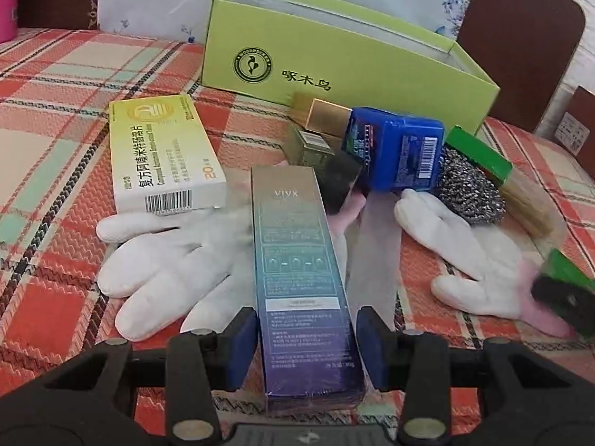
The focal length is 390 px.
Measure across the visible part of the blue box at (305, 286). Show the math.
Actual size ≈ 3.2 cm
Edges: (256, 291), (341, 283)
Apparent size = √((341 − 256)² + (291 − 283)²) = 85 px
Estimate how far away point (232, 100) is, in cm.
34.2
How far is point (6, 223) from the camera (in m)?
0.177
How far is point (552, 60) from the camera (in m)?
0.489
